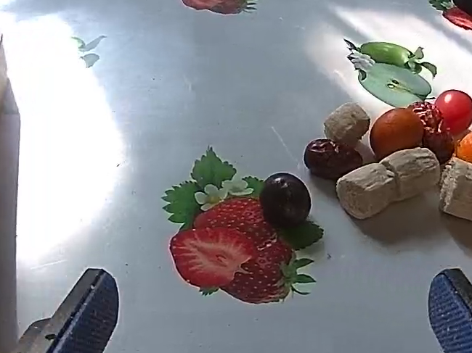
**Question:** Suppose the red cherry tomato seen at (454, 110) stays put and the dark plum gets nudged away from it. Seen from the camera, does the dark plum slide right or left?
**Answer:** Left

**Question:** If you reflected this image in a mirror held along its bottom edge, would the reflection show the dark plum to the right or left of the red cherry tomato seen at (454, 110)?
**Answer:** Left

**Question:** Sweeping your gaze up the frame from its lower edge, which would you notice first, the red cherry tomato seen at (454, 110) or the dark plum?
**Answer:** The dark plum

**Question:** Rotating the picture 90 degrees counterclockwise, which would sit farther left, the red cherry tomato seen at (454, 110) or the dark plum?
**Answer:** The red cherry tomato

